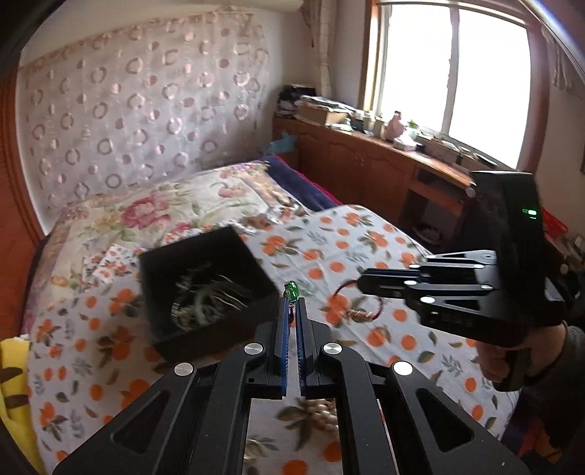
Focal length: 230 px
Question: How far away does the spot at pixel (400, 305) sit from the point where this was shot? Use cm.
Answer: 26.4 centimetres

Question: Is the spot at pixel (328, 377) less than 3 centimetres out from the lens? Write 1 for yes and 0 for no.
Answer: 0

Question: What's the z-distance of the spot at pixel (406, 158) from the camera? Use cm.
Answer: 111.2 centimetres

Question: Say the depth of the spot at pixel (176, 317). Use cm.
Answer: 21.4 centimetres

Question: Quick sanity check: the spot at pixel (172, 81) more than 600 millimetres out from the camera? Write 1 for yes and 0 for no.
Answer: 1

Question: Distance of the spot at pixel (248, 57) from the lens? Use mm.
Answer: 1440 millimetres

